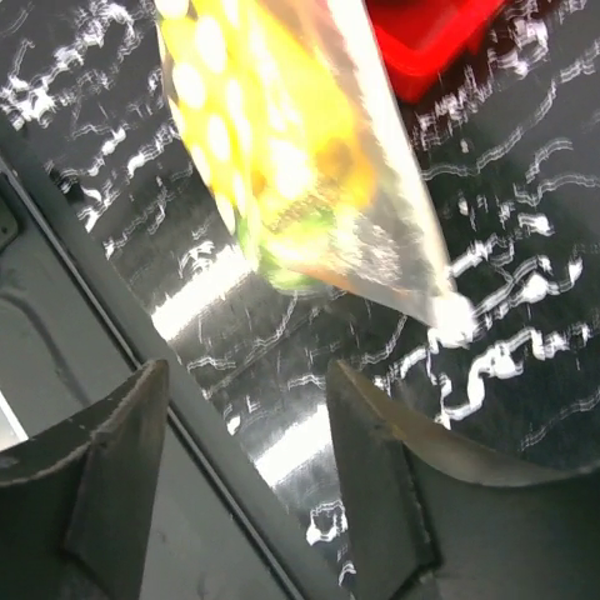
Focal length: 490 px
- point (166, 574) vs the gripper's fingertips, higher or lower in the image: lower
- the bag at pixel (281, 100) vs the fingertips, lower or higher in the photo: higher
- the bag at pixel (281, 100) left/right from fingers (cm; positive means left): -1.5
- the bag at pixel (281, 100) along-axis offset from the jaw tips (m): 0.130
